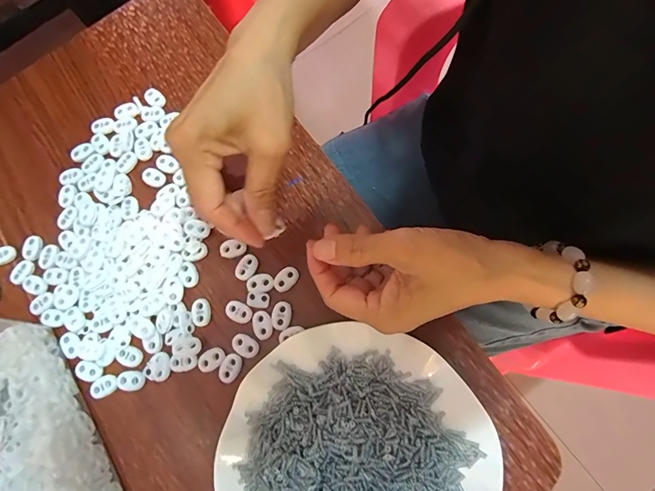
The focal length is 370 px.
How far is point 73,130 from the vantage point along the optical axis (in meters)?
0.371

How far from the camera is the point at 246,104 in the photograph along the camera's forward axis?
0.723ft

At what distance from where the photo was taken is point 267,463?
263mm

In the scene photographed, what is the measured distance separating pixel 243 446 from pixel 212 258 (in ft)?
0.491

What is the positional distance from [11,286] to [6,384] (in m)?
0.085

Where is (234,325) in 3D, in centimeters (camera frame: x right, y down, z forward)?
(-7.6, 6.6, 30.8)

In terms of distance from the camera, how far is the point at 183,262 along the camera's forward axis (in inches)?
12.62

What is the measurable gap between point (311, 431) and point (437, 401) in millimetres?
93

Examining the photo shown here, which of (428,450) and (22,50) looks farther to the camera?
(22,50)

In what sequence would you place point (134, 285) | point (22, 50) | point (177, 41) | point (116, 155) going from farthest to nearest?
point (22, 50)
point (177, 41)
point (116, 155)
point (134, 285)

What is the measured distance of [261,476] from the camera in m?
0.263

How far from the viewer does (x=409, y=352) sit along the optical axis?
274 millimetres

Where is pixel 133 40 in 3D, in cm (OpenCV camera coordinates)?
(-20.4, -21.6, 39.3)

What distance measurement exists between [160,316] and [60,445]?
10.6cm

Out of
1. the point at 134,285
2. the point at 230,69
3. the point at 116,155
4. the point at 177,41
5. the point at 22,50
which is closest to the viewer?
the point at 230,69

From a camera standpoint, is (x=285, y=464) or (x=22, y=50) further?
(x=22, y=50)

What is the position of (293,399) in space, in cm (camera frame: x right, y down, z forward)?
(-2.5, 11.5, 27.8)

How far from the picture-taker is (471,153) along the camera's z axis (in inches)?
14.31

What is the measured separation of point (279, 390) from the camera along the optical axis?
0.277m

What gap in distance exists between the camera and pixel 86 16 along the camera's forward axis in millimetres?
669

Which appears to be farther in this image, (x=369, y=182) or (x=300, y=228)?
(x=369, y=182)

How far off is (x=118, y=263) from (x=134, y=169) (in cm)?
9.3

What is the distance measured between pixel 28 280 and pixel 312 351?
0.864ft
